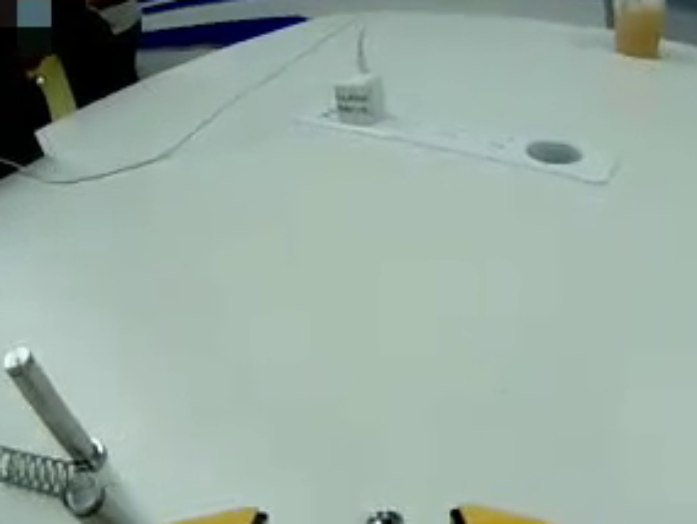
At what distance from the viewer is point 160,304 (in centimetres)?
25.9

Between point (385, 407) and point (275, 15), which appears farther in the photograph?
point (275, 15)

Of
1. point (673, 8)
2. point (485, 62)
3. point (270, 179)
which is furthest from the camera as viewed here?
point (673, 8)

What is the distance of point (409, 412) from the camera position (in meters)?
0.184

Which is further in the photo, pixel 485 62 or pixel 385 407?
pixel 485 62

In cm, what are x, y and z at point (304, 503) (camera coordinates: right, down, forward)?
(-1.5, 8.0, 15.8)

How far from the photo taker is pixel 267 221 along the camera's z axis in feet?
1.035

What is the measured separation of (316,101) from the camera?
51.0 cm

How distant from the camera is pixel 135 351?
9.06 inches

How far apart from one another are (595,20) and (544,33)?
4.343ft

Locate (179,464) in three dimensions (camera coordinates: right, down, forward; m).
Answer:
(-0.064, 0.075, 0.175)

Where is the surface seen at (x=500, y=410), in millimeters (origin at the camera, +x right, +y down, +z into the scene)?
(56, 54, 178)

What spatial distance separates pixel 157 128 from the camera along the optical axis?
1.716 ft

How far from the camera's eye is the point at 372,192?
328 mm

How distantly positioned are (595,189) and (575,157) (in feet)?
0.163

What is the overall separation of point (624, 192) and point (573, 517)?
22.7 cm

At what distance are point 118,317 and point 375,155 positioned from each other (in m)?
0.218

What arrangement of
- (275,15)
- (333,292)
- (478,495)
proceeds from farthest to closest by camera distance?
(275,15)
(333,292)
(478,495)

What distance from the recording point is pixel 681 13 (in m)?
1.182

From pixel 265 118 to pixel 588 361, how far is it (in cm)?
39.1

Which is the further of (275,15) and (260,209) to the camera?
(275,15)

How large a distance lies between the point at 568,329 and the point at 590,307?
0.019m

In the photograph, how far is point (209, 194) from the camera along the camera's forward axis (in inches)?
14.16
